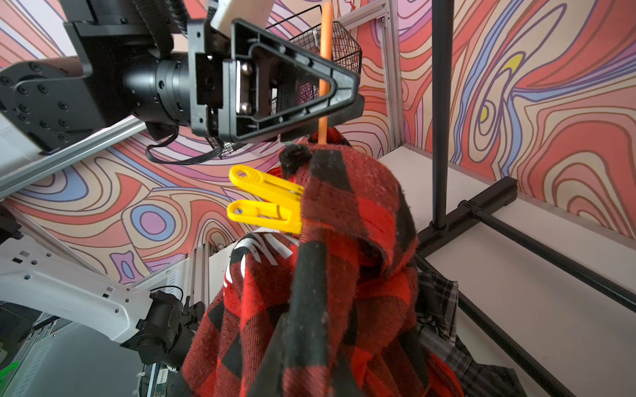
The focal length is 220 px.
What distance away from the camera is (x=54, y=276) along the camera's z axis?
29.7cm

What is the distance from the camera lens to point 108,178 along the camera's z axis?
21.48 inches

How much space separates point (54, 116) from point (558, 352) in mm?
603

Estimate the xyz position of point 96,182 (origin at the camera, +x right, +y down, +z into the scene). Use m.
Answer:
(-0.511, -0.035, 0.540)

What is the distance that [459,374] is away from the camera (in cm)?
6.6

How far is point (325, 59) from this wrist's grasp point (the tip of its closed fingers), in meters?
0.14

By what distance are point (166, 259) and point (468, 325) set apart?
77.0cm

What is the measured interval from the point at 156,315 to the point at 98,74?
357 millimetres

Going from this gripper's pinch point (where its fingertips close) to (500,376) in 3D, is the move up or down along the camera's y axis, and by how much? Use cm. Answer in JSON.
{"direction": "down", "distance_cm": 9.8}

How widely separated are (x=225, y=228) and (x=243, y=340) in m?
0.67

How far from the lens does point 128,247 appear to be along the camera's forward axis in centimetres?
63.6

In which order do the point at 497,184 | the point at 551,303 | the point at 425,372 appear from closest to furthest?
1. the point at 425,372
2. the point at 551,303
3. the point at 497,184

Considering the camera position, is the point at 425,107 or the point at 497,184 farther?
the point at 425,107

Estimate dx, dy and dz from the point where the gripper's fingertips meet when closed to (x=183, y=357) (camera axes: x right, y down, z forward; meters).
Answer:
(-0.236, 0.227, 0.320)

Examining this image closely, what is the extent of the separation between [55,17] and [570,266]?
0.94 m

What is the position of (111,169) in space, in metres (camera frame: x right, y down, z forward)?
(-0.473, -0.065, 0.539)

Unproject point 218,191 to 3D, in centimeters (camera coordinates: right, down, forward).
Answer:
(-26.5, -1.9, 66.2)

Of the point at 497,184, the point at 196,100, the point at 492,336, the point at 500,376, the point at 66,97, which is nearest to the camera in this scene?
the point at 196,100

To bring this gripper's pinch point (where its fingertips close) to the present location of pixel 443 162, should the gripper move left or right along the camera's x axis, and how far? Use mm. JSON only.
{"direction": "right", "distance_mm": 214}

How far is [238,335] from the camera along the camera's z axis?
98 millimetres

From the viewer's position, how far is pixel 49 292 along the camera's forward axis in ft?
0.96

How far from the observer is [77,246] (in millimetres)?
589

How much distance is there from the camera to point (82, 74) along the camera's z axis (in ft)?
0.56

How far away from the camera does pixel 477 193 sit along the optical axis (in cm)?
51.7

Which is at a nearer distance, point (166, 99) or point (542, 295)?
point (166, 99)

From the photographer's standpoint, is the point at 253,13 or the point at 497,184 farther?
the point at 497,184

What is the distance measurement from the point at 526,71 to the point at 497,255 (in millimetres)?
322
